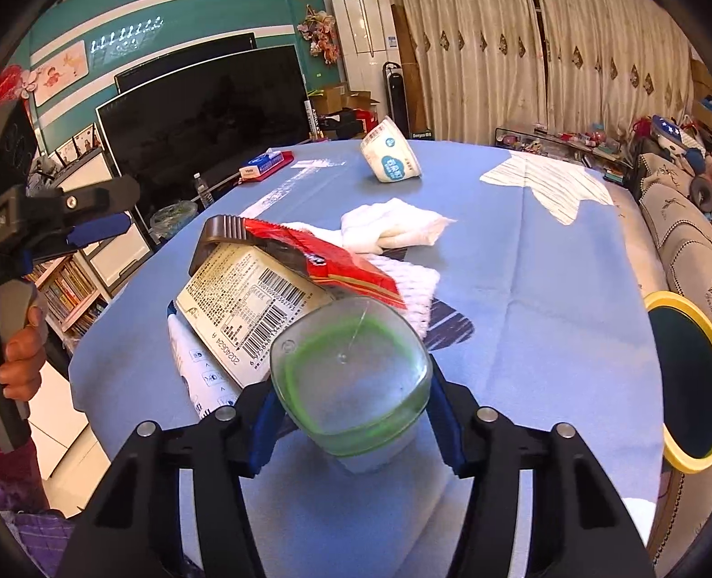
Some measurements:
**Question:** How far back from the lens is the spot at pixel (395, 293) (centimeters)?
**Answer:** Depth: 16.1 cm.

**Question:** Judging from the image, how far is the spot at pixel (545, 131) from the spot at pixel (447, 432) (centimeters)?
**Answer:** Somewhere around 275.3 cm.

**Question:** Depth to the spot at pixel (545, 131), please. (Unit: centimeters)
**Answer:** Its depth is about 175.0 cm.

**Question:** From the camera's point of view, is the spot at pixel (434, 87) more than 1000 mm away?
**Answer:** Yes.

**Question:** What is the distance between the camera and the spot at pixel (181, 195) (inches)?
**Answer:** 54.0 in.

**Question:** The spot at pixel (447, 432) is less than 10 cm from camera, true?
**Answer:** Yes.

